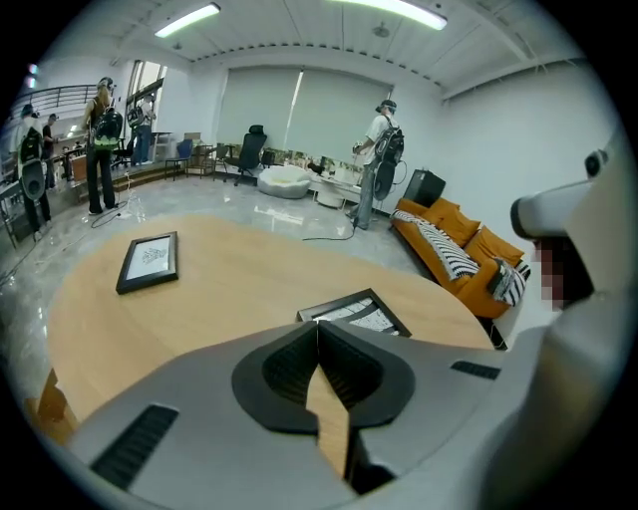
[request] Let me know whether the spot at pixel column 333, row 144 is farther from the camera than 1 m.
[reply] yes
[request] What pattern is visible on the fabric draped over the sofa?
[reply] The fabric has a black and white striped pattern.
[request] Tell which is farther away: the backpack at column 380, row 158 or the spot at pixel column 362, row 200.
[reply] the spot at pixel column 362, row 200
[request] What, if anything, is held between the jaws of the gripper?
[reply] Nothing appears to be held.
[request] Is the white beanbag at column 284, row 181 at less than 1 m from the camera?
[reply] no
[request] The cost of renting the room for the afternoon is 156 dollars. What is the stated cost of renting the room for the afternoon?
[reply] The stated cost of renting the room for the afternoon is 156 dollars.
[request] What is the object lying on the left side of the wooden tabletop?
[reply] It is a picture frame with a dark border.
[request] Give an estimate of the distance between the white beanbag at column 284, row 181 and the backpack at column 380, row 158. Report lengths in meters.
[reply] 1.50 m
